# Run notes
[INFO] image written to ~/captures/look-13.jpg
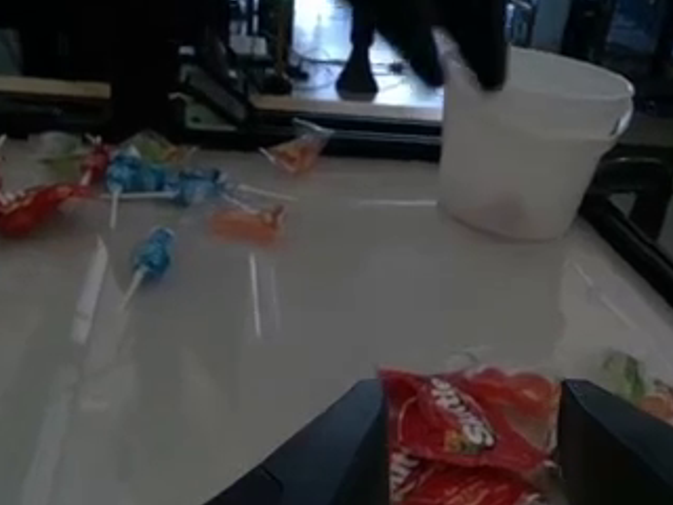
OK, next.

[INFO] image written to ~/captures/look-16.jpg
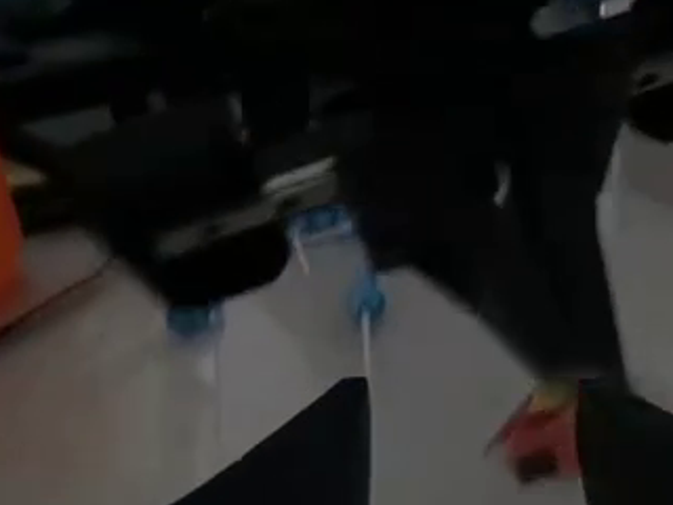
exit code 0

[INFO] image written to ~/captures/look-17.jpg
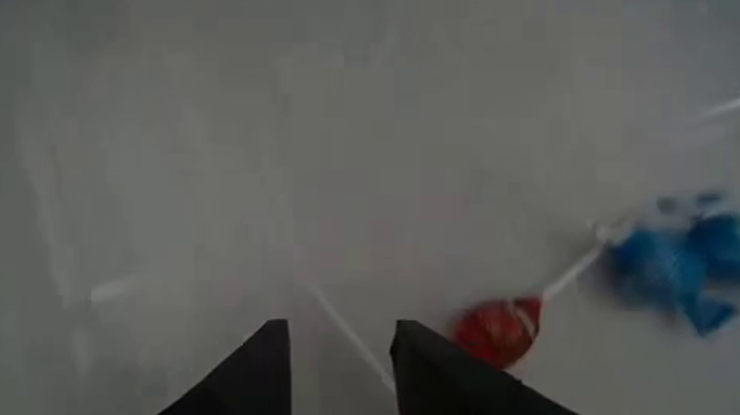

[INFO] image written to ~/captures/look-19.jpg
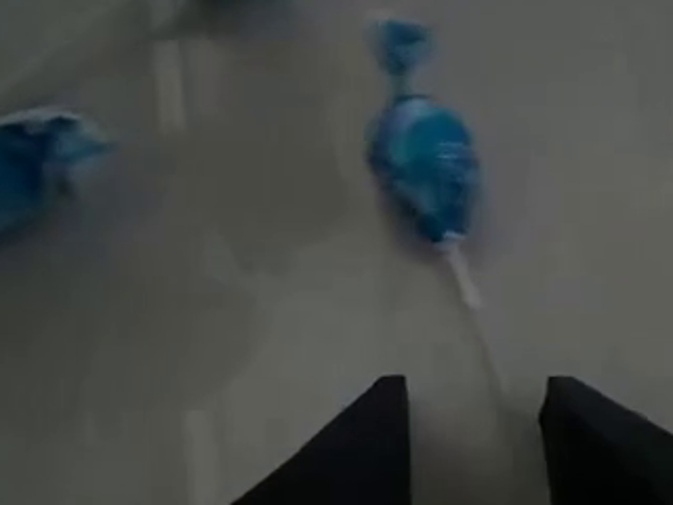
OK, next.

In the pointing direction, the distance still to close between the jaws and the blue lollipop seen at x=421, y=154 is 0.013 metres.
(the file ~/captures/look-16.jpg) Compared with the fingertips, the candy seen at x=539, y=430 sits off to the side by 0.042 metres to the right.
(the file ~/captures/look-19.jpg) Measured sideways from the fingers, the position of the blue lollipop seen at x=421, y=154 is 0.010 metres to the left.
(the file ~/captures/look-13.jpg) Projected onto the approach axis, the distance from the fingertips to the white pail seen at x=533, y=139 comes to 0.369 metres.
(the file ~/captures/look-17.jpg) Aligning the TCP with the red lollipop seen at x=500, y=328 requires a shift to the right.
